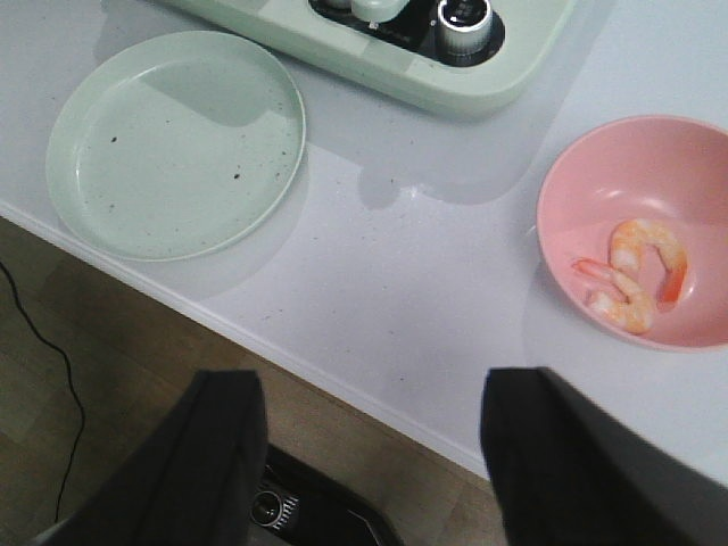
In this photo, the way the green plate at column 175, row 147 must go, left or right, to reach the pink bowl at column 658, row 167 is right.
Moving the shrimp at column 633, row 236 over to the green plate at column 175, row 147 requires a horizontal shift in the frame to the left.
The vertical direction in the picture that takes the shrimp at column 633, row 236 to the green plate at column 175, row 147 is up.
